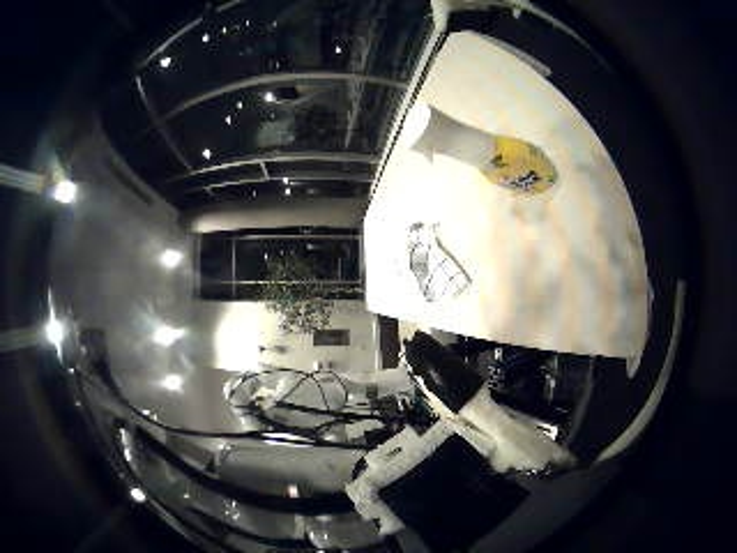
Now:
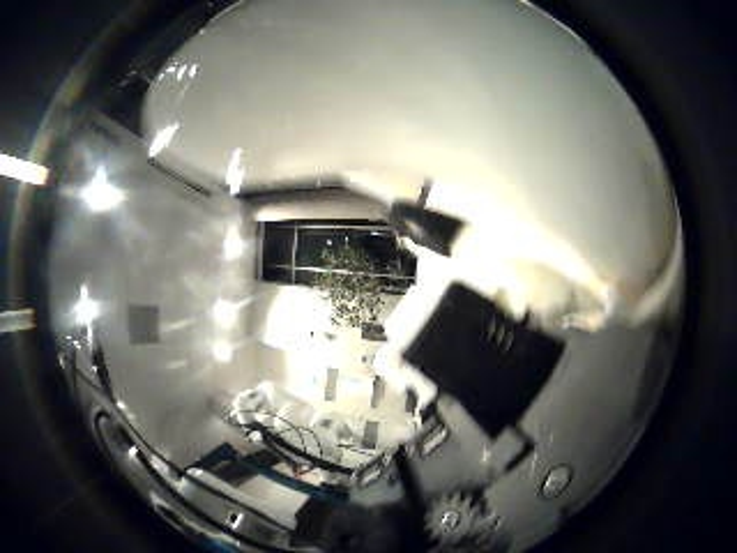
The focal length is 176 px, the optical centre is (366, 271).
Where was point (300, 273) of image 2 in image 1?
[241, 287]
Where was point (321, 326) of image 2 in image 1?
[270, 339]
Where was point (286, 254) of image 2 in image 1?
[225, 268]
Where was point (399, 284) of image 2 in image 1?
[344, 289]
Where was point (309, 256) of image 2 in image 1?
[249, 270]
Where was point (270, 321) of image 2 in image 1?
[216, 342]
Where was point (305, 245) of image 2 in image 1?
[242, 258]
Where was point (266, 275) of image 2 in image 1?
[204, 293]
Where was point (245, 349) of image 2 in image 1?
[193, 376]
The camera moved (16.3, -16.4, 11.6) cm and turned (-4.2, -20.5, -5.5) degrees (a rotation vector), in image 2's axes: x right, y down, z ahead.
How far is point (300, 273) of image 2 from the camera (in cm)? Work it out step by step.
In image 1: (241, 287)
Lens distortion: too large to triangulate
Depth ≈ 379.4 cm
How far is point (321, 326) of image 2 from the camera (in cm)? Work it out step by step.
In image 1: (270, 339)
Lens distortion: too large to triangulate
Depth ≈ 339.7 cm
